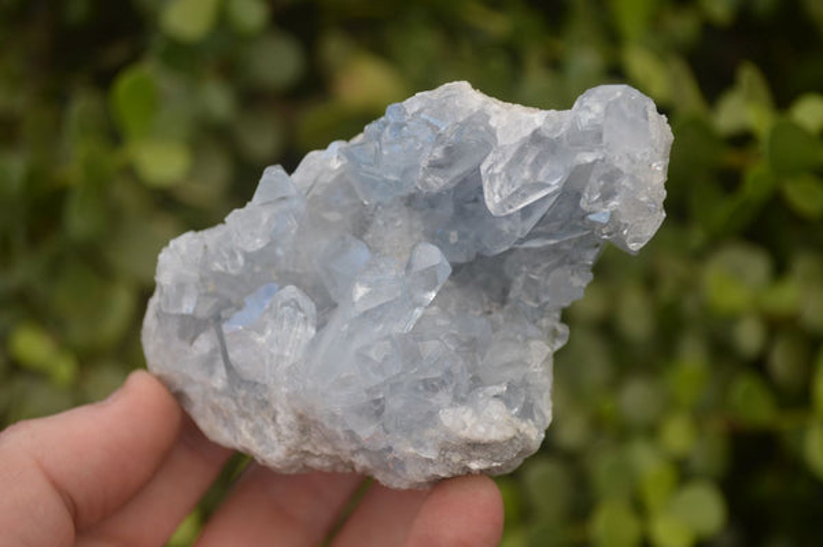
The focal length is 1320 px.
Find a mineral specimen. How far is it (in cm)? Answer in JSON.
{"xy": [406, 284], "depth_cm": 28.1}
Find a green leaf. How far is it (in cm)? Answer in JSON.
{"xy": [135, 100], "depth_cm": 35.7}
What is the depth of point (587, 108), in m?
0.273
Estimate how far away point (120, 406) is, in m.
0.305
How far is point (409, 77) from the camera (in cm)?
41.2
